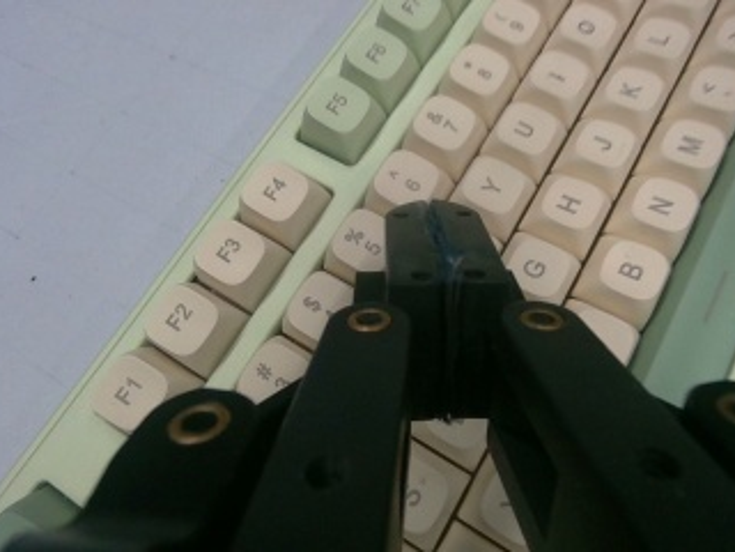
If you measured from the camera, would point [97, 238] or point [556, 132] be closer? Reply in plain English. -> Point [556, 132] is the nearer one.
Give the 3D distance separating point [196, 157] and point [439, 100]. [cm] Reply in plain English. -> I'd say 9.8 centimetres.
Do you think point [221, 157] or point [472, 523] is closer to the camera? Reply in plain English. -> Point [472, 523] is nearer the lens.
Which of these is closer to the viewer: point [439, 100] or point [184, 28]? Reply in plain English. -> point [439, 100]
How far away from the viewer does point [196, 157] sit? [cm] Reply in plain English. -> Roughly 18.5 centimetres.
